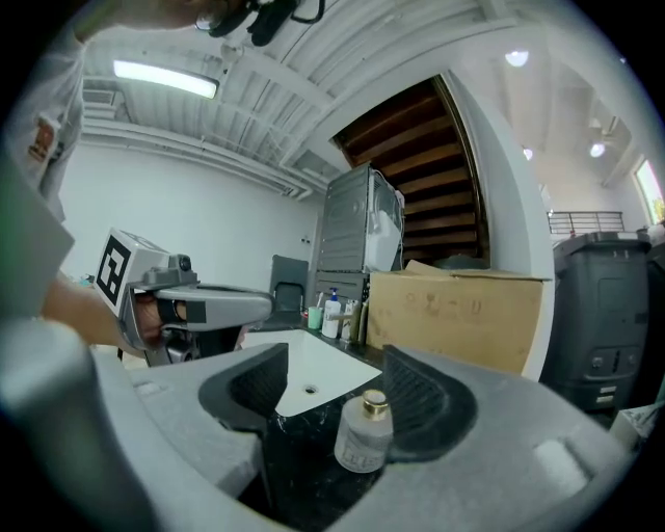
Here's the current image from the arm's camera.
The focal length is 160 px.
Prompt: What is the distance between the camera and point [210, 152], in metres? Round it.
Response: 1.58 metres

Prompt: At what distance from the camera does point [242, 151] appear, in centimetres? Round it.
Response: 203 centimetres

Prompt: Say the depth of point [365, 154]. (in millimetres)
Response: 1759 millimetres

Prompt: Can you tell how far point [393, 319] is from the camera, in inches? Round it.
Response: 19 inches

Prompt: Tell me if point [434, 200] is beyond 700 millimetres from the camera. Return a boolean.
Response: true

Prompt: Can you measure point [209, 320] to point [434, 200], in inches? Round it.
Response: 94 inches

